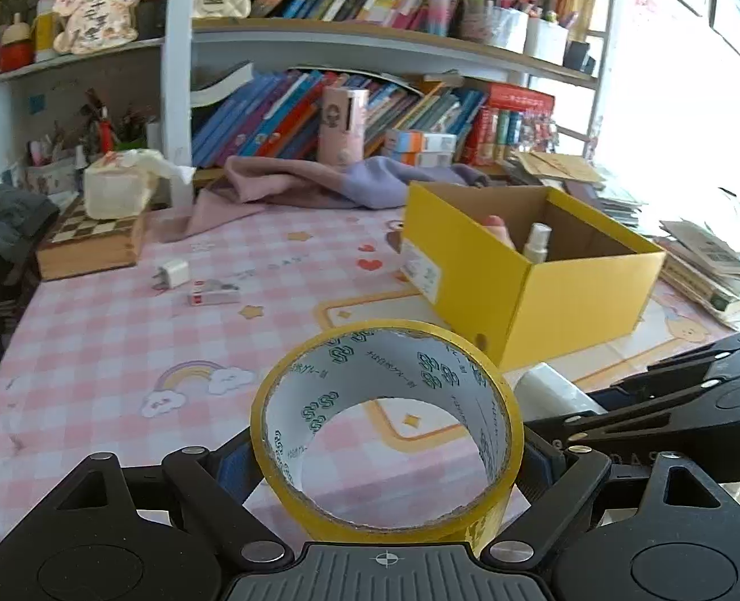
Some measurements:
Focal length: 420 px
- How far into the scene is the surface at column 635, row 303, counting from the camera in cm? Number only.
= 43.6
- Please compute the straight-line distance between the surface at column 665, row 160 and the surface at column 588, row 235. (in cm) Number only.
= 152.1
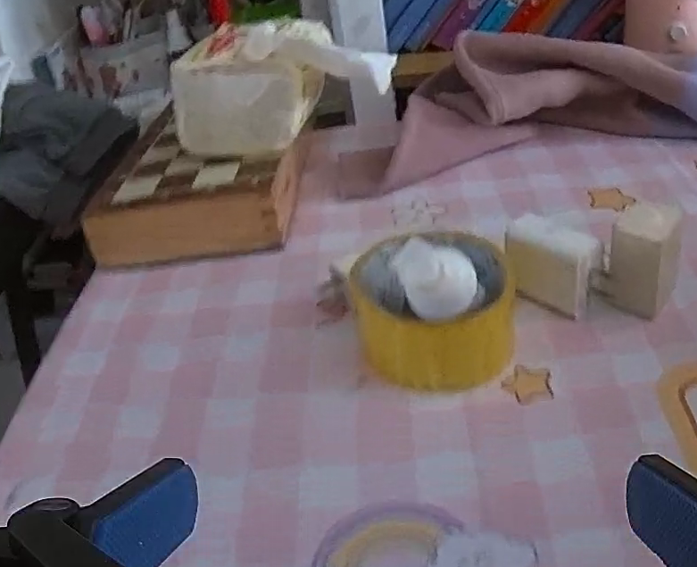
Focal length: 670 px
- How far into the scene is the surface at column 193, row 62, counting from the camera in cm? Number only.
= 45.7
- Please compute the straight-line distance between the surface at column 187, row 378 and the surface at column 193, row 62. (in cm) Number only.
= 23.0
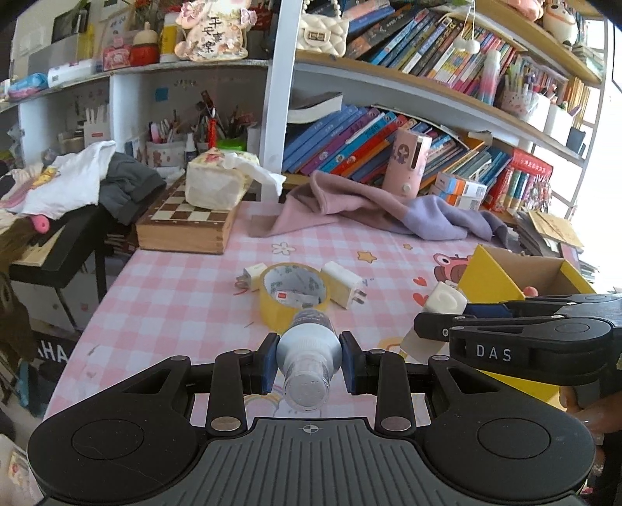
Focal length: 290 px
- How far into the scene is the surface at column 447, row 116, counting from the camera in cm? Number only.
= 72.8
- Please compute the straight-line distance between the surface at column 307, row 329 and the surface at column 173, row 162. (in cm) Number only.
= 73.3
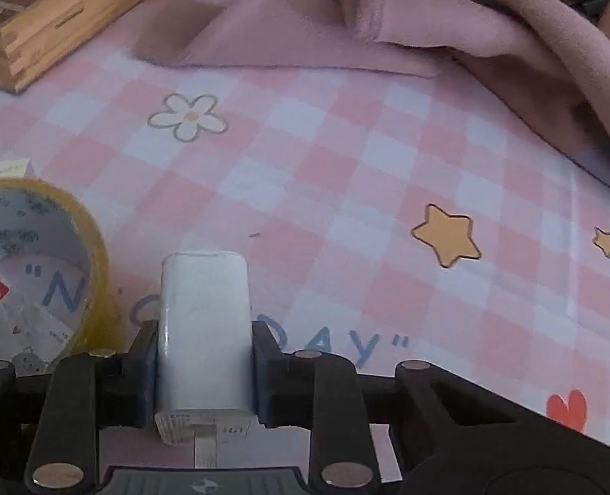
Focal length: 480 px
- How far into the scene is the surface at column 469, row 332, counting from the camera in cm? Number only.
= 20.3
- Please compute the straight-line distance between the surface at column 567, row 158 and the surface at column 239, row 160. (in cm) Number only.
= 21.1
